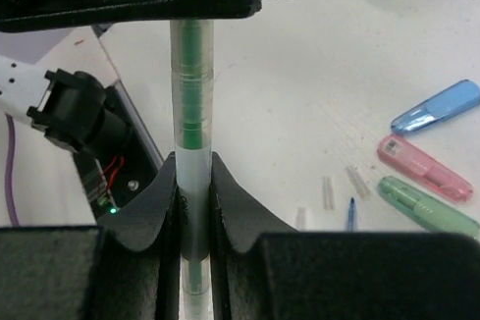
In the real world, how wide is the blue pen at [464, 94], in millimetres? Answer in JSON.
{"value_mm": 24}

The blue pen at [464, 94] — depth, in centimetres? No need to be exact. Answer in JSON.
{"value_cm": 36}

